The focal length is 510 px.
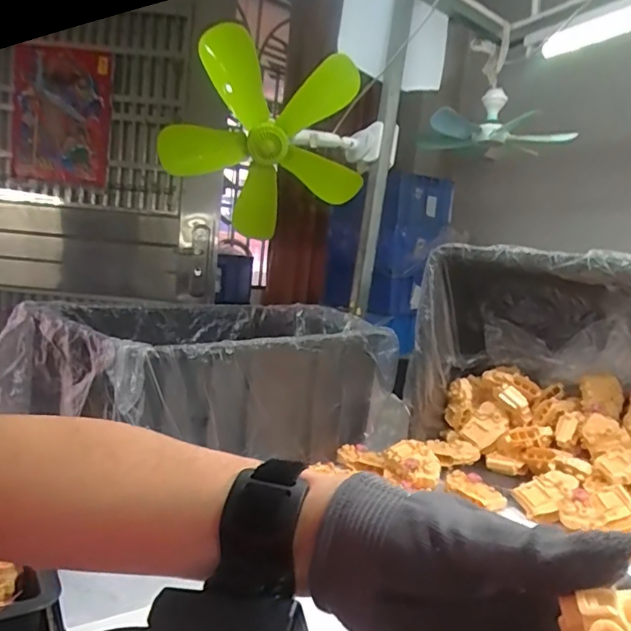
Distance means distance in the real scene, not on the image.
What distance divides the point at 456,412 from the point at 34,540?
820 mm

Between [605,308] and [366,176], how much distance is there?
1.757ft

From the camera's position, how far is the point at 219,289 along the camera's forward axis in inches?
82.24

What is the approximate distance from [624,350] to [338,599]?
888 millimetres

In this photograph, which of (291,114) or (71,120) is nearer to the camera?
(291,114)

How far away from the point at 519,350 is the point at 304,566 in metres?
0.879

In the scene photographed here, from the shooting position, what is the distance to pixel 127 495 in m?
0.243

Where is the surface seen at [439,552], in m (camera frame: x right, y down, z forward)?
(0.047, 0.090, 0.195)

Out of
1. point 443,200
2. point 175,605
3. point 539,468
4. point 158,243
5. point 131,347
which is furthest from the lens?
point 443,200

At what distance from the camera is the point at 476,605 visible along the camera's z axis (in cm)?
20.0

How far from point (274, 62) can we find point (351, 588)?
284.5cm

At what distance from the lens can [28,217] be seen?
5.510 feet

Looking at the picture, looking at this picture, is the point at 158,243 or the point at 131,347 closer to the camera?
the point at 131,347

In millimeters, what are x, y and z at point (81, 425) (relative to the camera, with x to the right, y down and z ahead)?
(-125, 59, 273)

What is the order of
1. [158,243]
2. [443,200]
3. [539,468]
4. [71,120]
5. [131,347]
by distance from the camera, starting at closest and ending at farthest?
[131,347] < [539,468] < [71,120] < [158,243] < [443,200]

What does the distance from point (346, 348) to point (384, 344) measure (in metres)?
0.090

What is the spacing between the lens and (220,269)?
2055 millimetres

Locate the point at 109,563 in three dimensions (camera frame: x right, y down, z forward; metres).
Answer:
(-0.102, 0.123, 0.254)

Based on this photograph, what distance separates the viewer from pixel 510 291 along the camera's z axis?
1.025 meters

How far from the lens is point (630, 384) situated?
0.921 metres

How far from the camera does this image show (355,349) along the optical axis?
864 mm

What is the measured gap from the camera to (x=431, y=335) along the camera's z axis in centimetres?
90.3

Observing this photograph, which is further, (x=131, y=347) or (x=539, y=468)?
(x=539, y=468)
